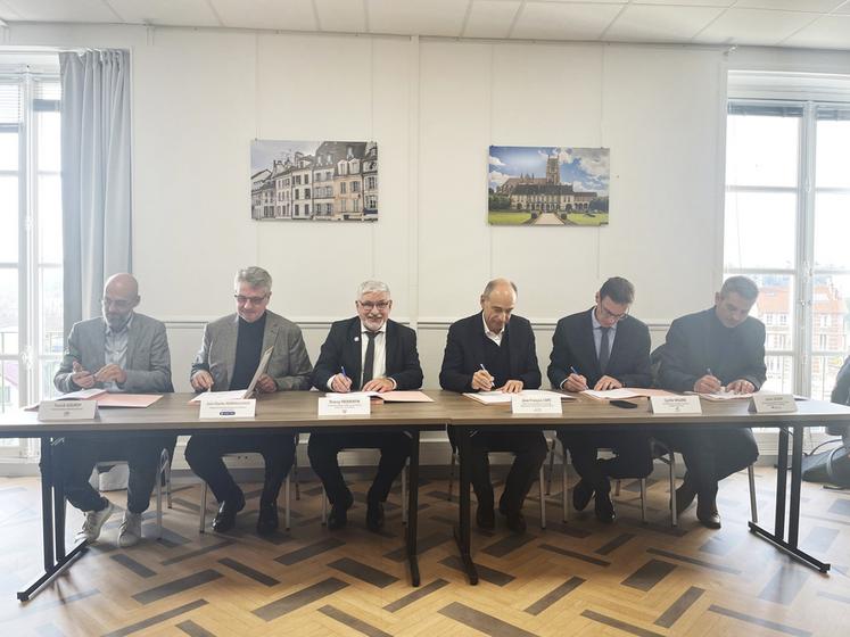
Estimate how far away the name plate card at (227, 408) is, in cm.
252.9
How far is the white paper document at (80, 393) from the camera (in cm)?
285.4
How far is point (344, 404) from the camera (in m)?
2.58
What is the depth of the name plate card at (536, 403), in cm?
265.0
